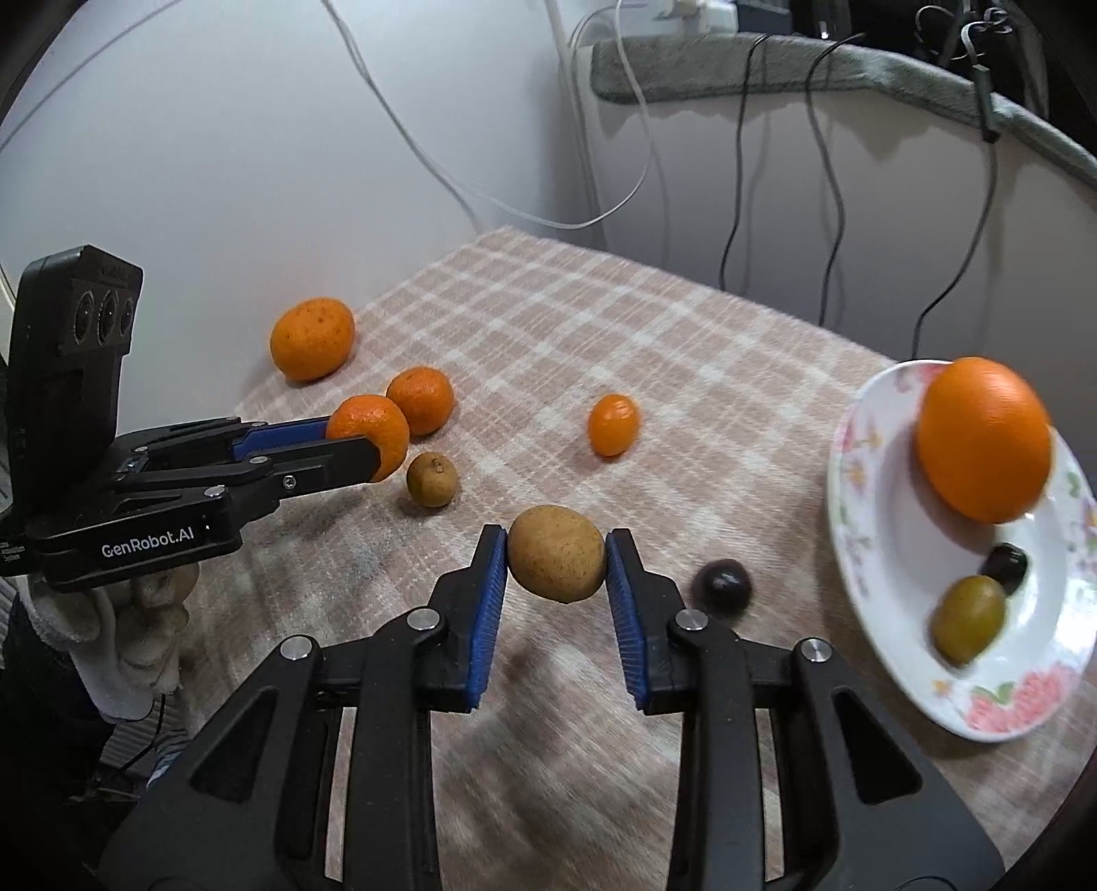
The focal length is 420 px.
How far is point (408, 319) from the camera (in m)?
0.33
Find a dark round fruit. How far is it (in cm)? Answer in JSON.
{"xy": [720, 582], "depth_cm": 12.6}
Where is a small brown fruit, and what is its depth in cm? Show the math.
Position in the image: (430, 480)
Opposite edges: (432, 452), (432, 510)
Apparent span = 510 - 452 = 58 px
Physical span: about 2.7 cm
Depth = focal length * physical span / apparent span = 420 * 2.7 / 58 = 19.6 cm
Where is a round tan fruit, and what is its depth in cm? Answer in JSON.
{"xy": [556, 563], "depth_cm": 10.6}
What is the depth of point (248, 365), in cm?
31.2
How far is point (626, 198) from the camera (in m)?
0.47
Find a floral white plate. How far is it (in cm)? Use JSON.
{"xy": [884, 548], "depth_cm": 12.0}
